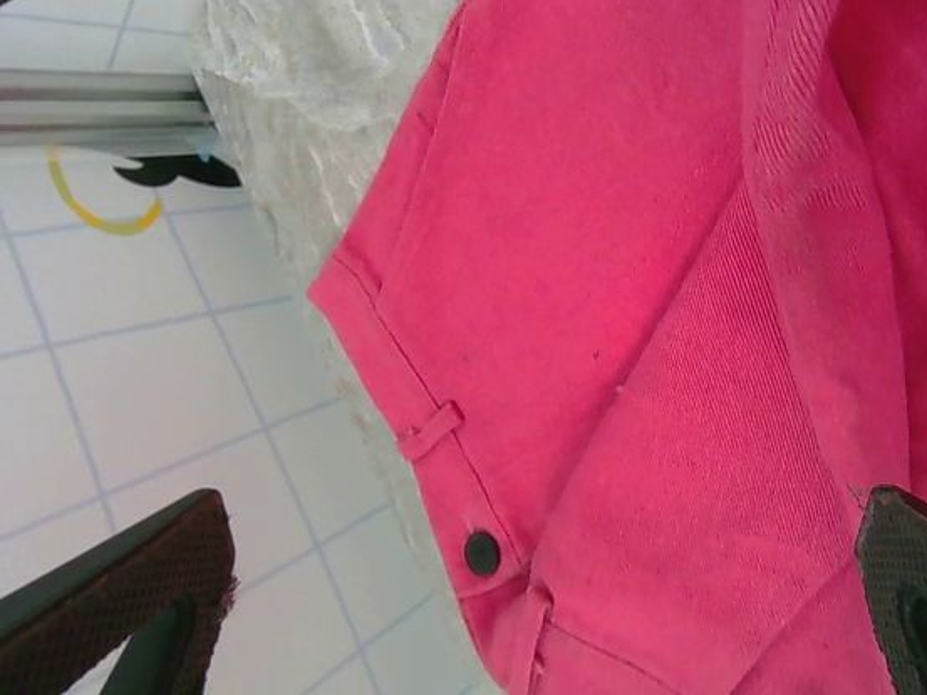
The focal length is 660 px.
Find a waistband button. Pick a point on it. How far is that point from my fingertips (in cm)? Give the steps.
Where the fingertips would meet: pixel (545, 525), depth ≈ 9.6 cm
Waistband button: pixel (483, 553), depth ≈ 31.0 cm
Ahead = object depth - fingertip depth = 31.0 - 9.6 = 21.4 cm
Right of the fingertips ≈ -2.6 cm
Down from the fingertips ≈ 8.8 cm
Total distance = √(ahead² + right² + down²) = √(21.4² + (-2.6)² + 8.8²) = 23.3 cm
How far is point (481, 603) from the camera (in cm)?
30.7
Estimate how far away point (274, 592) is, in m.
0.396
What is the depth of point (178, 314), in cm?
42.7
